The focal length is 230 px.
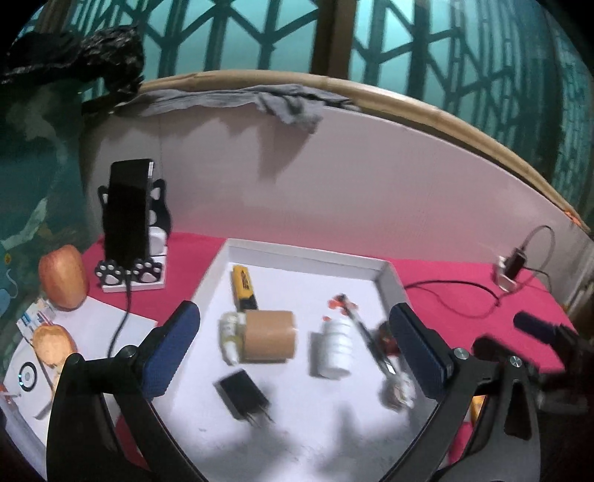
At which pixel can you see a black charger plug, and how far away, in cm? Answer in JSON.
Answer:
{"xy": [243, 399], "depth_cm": 16.1}

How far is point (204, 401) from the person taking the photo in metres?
0.165

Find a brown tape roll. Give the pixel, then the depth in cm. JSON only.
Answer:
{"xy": [269, 336], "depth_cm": 19.9}

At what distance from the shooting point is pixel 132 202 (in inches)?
10.15

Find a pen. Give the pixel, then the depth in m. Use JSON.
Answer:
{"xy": [366, 334], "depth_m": 0.256}

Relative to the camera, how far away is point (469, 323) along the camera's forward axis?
0.285m

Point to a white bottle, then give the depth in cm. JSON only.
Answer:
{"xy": [334, 347], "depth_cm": 20.5}

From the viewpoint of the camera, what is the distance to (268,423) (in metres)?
0.159

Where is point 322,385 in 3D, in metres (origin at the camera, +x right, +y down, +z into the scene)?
(0.029, 0.145, 0.200)

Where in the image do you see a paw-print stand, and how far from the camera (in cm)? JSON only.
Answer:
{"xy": [161, 216], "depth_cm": 31.2}

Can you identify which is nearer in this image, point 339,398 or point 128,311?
point 339,398

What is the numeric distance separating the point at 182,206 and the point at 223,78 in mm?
226

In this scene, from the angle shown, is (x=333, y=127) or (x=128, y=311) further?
(x=333, y=127)

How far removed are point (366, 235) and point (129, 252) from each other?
0.388 meters

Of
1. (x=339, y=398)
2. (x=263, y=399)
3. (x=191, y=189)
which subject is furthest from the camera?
(x=191, y=189)

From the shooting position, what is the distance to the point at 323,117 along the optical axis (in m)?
0.299

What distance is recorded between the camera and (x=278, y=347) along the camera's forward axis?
0.199 m

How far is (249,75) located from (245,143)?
11.6cm

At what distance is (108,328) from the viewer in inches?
7.78

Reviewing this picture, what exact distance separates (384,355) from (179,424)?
0.227 meters

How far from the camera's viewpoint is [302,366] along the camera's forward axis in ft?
0.711

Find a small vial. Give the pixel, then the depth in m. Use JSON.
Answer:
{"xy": [231, 338], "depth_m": 0.213}

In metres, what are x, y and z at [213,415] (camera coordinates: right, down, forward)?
(-0.073, 0.156, 0.155)
